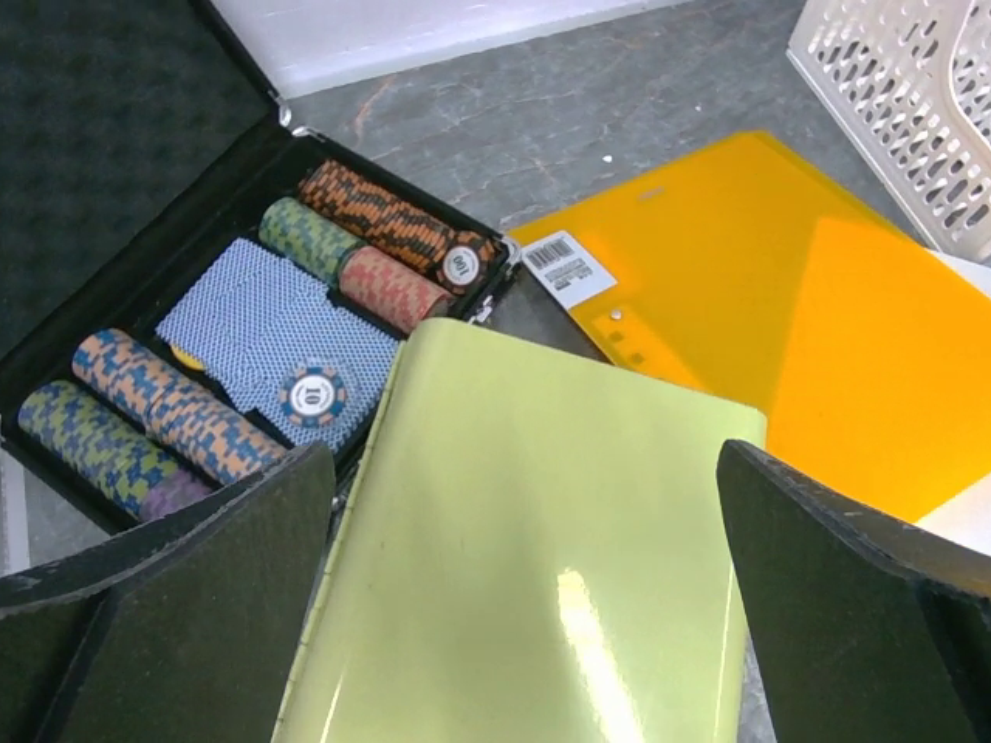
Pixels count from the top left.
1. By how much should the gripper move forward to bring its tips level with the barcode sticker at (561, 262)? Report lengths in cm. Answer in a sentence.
The barcode sticker at (561, 262) lies ahead of the gripper tips, along the gripper axis, by 28.2 cm.
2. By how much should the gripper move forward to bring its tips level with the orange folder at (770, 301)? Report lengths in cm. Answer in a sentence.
The orange folder at (770, 301) lies ahead of the gripper tips, along the gripper axis, by 24.4 cm.
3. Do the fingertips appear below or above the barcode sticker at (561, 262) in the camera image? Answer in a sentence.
The fingertips appear below the barcode sticker at (561, 262) in the camera image.
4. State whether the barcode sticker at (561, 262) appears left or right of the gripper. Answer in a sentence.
Relative to my fingers, the barcode sticker at (561, 262) is on my right.
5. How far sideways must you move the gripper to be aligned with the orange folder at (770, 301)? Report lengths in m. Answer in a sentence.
The lateral offset of the orange folder at (770, 301) from the gripper fingertips is 0.165 m to the right.
